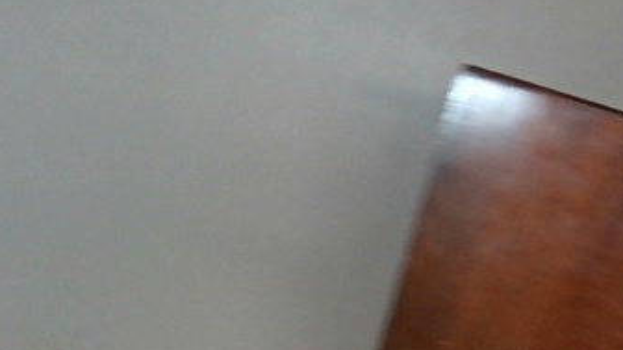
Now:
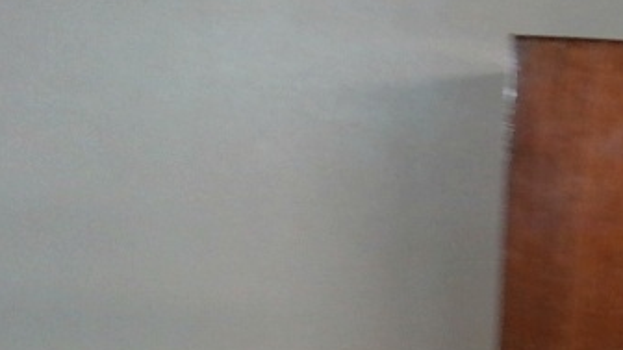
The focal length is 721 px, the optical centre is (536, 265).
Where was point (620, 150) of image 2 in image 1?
[534, 193]
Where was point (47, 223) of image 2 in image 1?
[85, 133]
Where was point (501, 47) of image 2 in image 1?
hidden
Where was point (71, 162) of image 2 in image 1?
[120, 85]
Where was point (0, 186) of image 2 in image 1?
[58, 91]
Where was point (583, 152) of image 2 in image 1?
[500, 185]
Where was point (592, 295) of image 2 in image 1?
[475, 320]
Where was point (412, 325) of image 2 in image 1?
[366, 314]
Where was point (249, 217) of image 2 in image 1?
[252, 175]
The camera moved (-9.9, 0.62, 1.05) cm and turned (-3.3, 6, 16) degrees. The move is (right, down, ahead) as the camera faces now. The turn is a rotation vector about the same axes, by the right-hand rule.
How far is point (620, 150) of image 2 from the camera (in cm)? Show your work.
In image 1: (534, 193)
Lens distortion: small
Without the rotation = (534, 193) rotated by (3.3, -6, -16) degrees = (433, 165)
Parallax in x = 433 − 620 = -187 px
Pixels from centre = 433 − 536 = -103 px
Depth = (focal length × move right − pixels from centre × move ahead) / parallax = (721 × (-9.9) − (-103) × 1.05) / (-187) = (-7137.9 − (-108.15)) / (-187) = -7029.75 / (-187) = 37.6 cm
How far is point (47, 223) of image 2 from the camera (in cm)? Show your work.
In image 1: (85, 133)
Lens distortion: small
Without the rotation = (85, 133) rotated by (3.3, -6, -16) degrees = (-58, 231)
Parallax in x = -58 − 47 = -105 px
Pixels from centre = -58 − 536 = -594 px
Depth = (focal length × move right − pixels from centre × move ahead) / parallax = (721 × (-9.9) − (-594) × 1.05) / (-105) = (-7137.9 − (-623.7)) / (-105) = -6514.2 / (-105) = 62.0 cm
